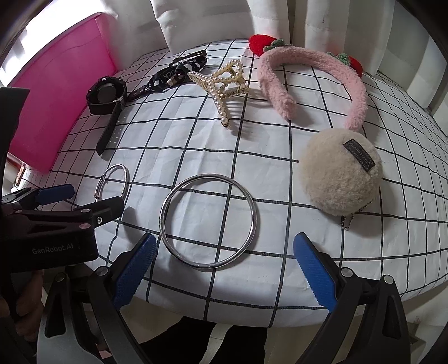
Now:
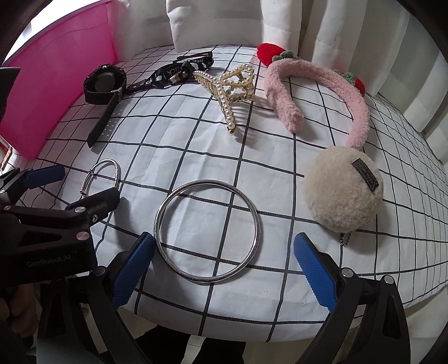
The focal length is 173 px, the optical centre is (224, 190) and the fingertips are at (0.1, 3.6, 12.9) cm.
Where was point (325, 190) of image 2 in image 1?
[315, 173]
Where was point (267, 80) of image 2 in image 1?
[259, 71]
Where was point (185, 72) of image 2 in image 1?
[180, 74]
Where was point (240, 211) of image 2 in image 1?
[238, 200]
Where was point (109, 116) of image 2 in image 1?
[114, 124]
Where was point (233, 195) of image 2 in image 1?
[230, 186]
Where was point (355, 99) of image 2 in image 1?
[352, 80]
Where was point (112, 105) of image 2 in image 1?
[115, 114]
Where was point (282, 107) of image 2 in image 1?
[274, 97]
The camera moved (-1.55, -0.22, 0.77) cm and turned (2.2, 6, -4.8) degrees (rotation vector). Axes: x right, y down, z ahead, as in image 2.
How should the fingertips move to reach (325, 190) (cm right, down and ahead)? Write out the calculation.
Match in image 1: (315, 173)
Lens distortion: too large to triangulate
Depth ≈ 9.4 cm
Right of the camera ≈ 6.2 cm
Down from the camera ≈ 0.0 cm
Offset = (right, down, depth) - fingertips = (6.2, 0.0, 9.4) - (0.1, 3.6, 12.9) = (6.1, -3.6, -3.5) cm
If I closed now, would that point be between the fingertips? no
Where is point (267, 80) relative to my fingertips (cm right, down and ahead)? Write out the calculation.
Match in image 1: (259, 71)
Lens distortion: noticeable, but triangulation still works here
With the camera's turn undone = (259, 71) rotated by (-2.2, -6, 4.8) degrees = (249, 85)
Shift in x = 249 - 267 = -18 px
Pixels from centre = 249 - 224 = 25 px
Depth = (focal length × move right - pixels from centre × move ahead) / shift = (173 × (-1.55) - 25 × 0.77) / (-18) = (-268.15 - 19.25) / (-18) = -287.4 / (-18) = 16.0 cm
Right of the camera ≈ 4.8 cm
Down from the camera ≈ -12.4 cm
Offset = (right, down, depth) - fingertips = (4.8, -12.4, 16.0) - (0.1, 3.6, 12.9) = (4.7, -16.0, 3.1) cm
If I closed now, would that point be between the fingertips? no
